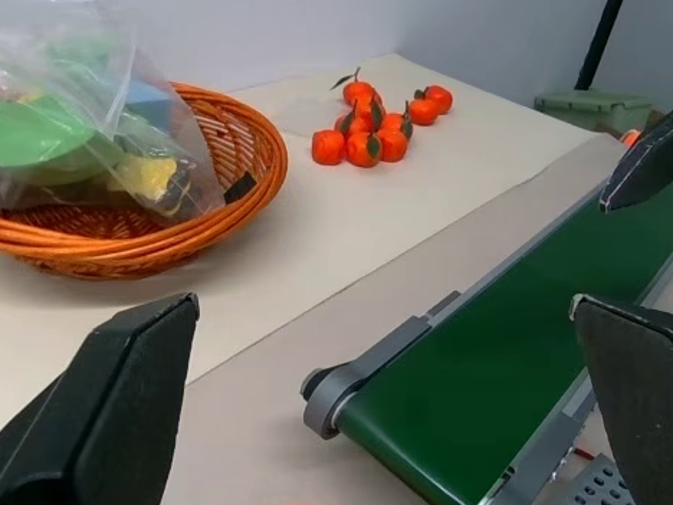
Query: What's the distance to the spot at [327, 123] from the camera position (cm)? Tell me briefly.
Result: The depth is 70.8 centimeters.
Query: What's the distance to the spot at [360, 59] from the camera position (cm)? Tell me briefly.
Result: The depth is 90.7 centimeters.
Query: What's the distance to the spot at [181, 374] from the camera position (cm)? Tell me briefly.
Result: The depth is 9.2 centimeters.
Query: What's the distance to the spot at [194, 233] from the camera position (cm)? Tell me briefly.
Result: The depth is 38.8 centimeters.
